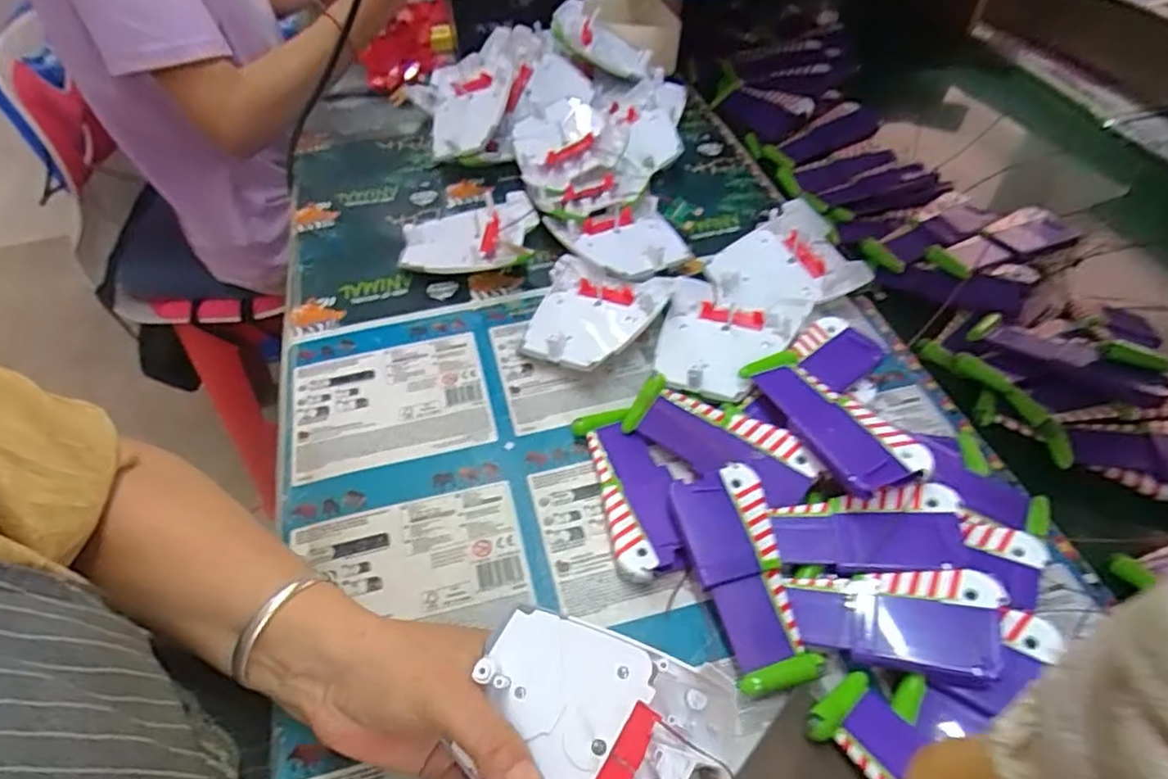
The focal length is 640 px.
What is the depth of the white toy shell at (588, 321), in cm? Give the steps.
Endpoints: (522, 352), (673, 280)
Actual span ≈ 12.6 cm
Span in the image = sqrt((673 - 522)^2 + (352 - 280)^2) = 167 px
Distance from the camera = focal length * actual span / span in the image = 640 * 12.6 / 167 = 48.3 cm
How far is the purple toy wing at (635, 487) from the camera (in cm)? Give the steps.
Endpoints: (609, 411), (660, 575)
Actual span ≈ 10.5 cm
Span in the image = sqrt((660 - 609)^2 + (575 - 411)^2) = 172 px
Distance from the camera = focal length * actual span / span in the image = 640 * 10.5 / 172 = 39.1 cm
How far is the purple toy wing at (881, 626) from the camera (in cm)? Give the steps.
Endpoints: (785, 593), (1007, 611)
Actual span ≈ 11.3 cm
Span in the image = sqrt((1007 - 785)^2 + (611 - 593)^2) = 223 px
Distance from the camera = focal length * actual span / span in the image = 640 * 11.3 / 223 = 32.4 cm
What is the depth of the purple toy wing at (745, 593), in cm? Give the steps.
Endpoints: (710, 478), (780, 688)
Actual span ≈ 11.9 cm
Span in the image = sqrt((780 - 710)^2 + (688 - 478)^2) = 221 px
Distance from the camera = focal length * actual span / span in the image = 640 * 11.9 / 221 = 34.5 cm
